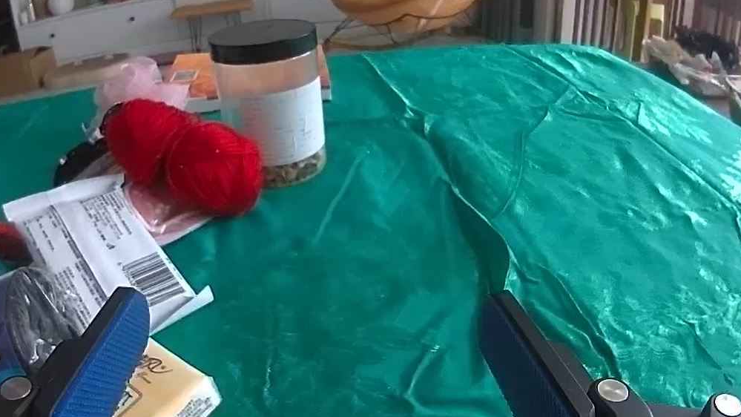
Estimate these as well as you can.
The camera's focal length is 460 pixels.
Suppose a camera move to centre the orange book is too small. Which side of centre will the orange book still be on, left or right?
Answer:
Left
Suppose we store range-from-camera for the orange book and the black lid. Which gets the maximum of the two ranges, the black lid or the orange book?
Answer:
The orange book
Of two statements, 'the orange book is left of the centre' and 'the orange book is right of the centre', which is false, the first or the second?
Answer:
The second
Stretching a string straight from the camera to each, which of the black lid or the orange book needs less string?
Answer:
The black lid
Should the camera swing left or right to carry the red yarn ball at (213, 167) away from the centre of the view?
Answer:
Right
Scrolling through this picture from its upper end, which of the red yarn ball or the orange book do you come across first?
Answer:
The orange book
